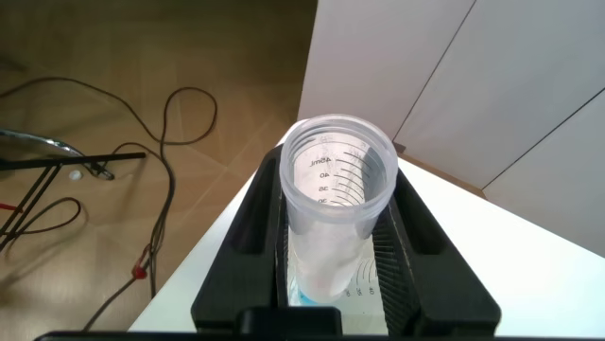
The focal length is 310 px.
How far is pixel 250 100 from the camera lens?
1420 millimetres

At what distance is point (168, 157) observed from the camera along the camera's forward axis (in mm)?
1189

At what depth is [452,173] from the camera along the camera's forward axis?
1.22 m

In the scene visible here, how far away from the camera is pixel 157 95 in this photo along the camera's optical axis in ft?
4.52

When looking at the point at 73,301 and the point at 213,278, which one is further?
the point at 73,301

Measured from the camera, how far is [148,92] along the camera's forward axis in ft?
4.53

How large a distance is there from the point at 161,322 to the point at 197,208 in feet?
3.01

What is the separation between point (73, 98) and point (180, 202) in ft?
2.40

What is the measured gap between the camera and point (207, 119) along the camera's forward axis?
1326 millimetres

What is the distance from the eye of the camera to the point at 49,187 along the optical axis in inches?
40.89

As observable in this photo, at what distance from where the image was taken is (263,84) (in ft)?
4.89

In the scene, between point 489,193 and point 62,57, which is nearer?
point 489,193

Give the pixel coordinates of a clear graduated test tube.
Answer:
[336, 204]

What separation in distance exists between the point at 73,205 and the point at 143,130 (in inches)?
15.28

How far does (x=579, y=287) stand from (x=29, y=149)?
1.52 meters

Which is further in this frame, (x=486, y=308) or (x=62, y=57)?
(x=62, y=57)

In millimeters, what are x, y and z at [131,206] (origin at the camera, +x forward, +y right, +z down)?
(1035, -561, 128)

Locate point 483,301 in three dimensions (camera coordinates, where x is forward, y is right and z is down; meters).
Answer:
(0.067, 0.041, 0.029)
